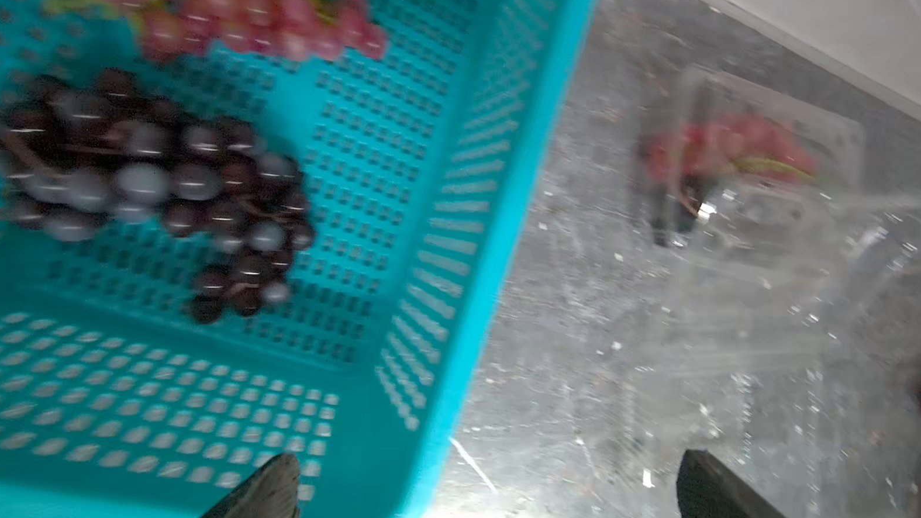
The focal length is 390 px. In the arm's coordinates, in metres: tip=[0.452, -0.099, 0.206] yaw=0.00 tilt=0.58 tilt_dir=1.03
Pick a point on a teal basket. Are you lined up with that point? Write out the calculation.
Teal basket: pixel (108, 413)
Going straight down, the gripper lands at: (427, 377)
Gap right in the image: about -0.135 m
Gap up in the image: about -0.012 m
Image right, in the arm's axes = (cos(yaw), sin(yaw)) = (cos(0.00), sin(0.00)) = (1.000, 0.000)
Image up, in the arm's axes = (-sin(yaw), cos(yaw)) = (0.000, 1.000)
Move = gap right * image right + gap up * image up = -0.135 * (1.000, 0.000) + (-0.012) * (0.000, 1.000) = (-0.135, -0.012) m
Target = tip + move = (0.452, -0.099) + (-0.135, -0.012) = (0.317, -0.111) m
Length of the move = sqrt((-0.135)^2 + (-0.012)^2) = 0.136 m
Lined up (within 0.02 m)? 0.136 >= 0.02, so no
